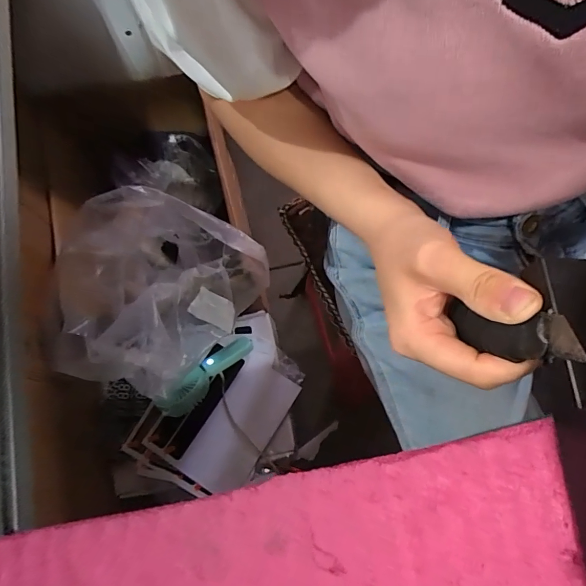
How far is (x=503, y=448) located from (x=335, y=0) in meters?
0.211

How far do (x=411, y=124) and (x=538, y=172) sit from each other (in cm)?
9.6

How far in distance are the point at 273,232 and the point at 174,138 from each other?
30.8cm

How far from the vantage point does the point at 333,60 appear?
22.3 centimetres

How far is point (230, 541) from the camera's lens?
0.508 ft

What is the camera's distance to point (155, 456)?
777mm

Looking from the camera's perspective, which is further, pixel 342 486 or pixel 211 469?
pixel 211 469

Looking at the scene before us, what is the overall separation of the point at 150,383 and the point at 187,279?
173 mm

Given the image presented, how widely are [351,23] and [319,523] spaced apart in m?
0.225

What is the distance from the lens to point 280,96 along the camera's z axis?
326mm

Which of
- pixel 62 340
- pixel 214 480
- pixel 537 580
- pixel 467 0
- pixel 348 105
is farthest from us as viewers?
pixel 214 480

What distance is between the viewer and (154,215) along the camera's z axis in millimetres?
748

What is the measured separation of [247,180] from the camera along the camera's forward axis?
3.426 ft

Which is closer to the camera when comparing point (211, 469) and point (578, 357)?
point (578, 357)

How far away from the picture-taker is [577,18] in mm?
174

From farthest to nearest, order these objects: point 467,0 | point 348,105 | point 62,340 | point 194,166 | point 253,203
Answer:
point 253,203 > point 194,166 > point 62,340 > point 348,105 > point 467,0

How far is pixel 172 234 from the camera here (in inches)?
31.67

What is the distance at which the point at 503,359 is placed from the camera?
0.181 meters

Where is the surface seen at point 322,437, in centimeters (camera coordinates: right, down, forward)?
(7.0, 33.2, 92.0)

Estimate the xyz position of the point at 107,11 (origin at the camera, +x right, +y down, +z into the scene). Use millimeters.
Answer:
(-297, -455, 715)

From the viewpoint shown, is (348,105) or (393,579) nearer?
(393,579)

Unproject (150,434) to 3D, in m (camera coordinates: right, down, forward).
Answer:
(-0.269, 0.271, 0.793)

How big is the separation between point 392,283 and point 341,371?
0.769 m
